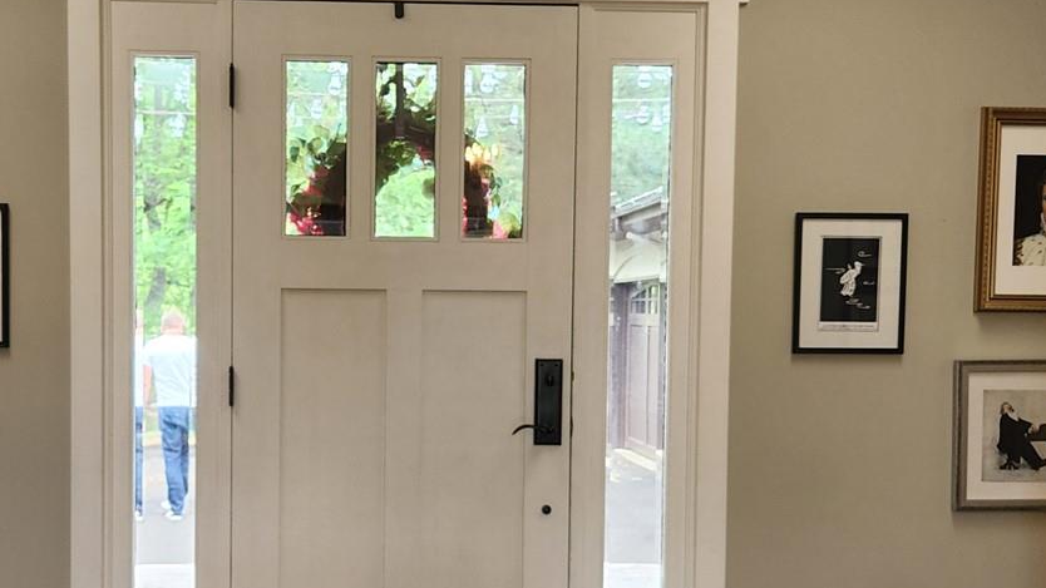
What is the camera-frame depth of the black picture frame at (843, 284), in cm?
356.9
